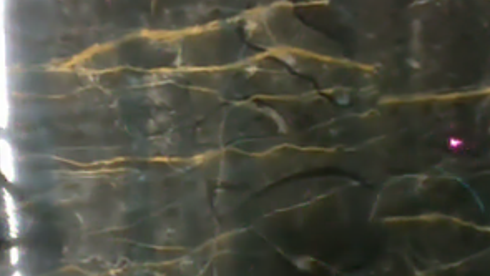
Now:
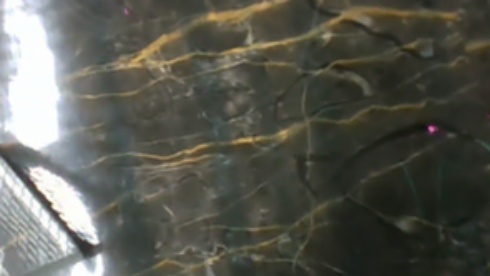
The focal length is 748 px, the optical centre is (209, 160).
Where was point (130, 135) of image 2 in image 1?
[52, 138]
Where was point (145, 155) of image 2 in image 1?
[63, 159]
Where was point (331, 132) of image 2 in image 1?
[243, 163]
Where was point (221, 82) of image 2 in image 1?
[146, 98]
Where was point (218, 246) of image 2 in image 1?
[122, 259]
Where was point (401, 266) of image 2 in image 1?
out of view
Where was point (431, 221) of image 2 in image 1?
[327, 264]
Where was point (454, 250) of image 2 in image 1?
out of view
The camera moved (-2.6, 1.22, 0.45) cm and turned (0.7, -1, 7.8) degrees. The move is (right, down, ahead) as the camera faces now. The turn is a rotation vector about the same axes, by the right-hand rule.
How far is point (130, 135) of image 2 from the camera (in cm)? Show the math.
In image 1: (52, 138)
Lens distortion: small
Corrected for the turn = (52, 138) rotated by (-0.7, 1, -7.8) degrees = (65, 168)
Disparity in x = 65 - 130 = -65 px
Pixels from centre = 65 - 209 = -144 px
Depth = (focal length * move right - pixels from centre * move ahead) / disparity = (748 * (-2.6) - (-144) * 0.45) / (-65) = (-1944.8 - (-64.8)) / (-65) = -1880 / (-65) = 28.9 cm
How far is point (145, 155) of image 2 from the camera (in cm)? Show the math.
In image 1: (63, 159)
Lens distortion: small
Corrected for the turn = (63, 159) rotated by (-0.7, 1, -7.8) degrees = (78, 187)
Disparity in x = 78 - 145 = -67 px
Pixels from centre = 78 - 209 = -131 px
Depth = (focal length * move right - pixels from centre * move ahead) / disparity = (748 * (-2.6) - (-131) * 0.45) / (-67) = (-1944.8 - (-58.95)) / (-67) = -1885.85 / (-67) = 28.1 cm
